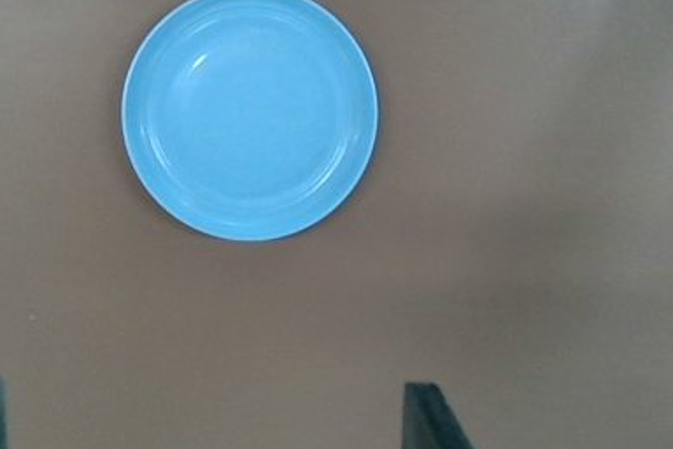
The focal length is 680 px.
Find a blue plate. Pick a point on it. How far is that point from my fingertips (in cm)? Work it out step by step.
Where the fingertips would meet: pixel (210, 399), depth ≈ 16.4 cm
Blue plate: pixel (247, 100), depth ≈ 54.7 cm
Forward = object depth - fingertip depth = 54.7 - 16.4 = 38.3 cm
Right of the fingertips ≈ 0.5 cm
Down from the fingertips ≈ -10.1 cm
Total distance = √(forward² + right² + down²) = √(38.3² + 0.5² + (-10.1)²) = 39.6 cm
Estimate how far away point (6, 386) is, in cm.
57.9
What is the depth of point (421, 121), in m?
0.553
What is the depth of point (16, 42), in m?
0.544
